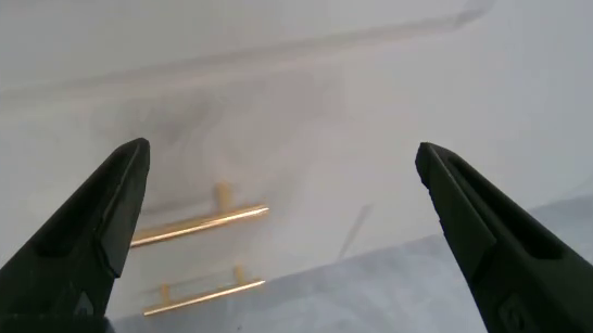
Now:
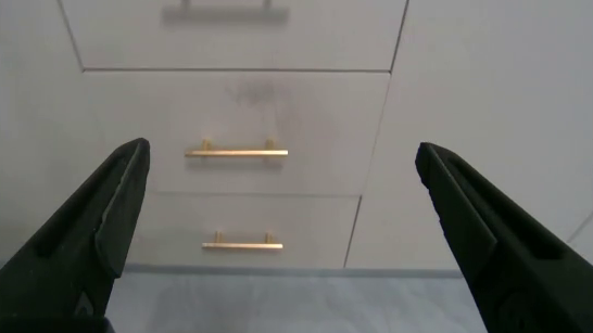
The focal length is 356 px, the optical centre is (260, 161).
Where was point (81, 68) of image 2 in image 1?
out of view
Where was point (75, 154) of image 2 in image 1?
out of view
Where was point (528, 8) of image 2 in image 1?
out of view
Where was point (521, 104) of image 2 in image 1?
out of view
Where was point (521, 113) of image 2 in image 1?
out of view
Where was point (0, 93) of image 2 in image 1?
out of view
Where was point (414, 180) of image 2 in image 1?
hidden
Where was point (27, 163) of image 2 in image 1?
out of view
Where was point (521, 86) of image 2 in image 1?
out of view
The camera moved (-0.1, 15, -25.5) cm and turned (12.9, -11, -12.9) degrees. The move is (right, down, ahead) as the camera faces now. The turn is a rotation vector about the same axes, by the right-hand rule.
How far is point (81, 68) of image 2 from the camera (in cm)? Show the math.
Match in image 1: out of view, so can't triangulate
Depth by eye ≈ 43.5 cm
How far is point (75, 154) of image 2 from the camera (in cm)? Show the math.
Match in image 1: out of view, so can't triangulate
Depth by eye ≈ 52.9 cm
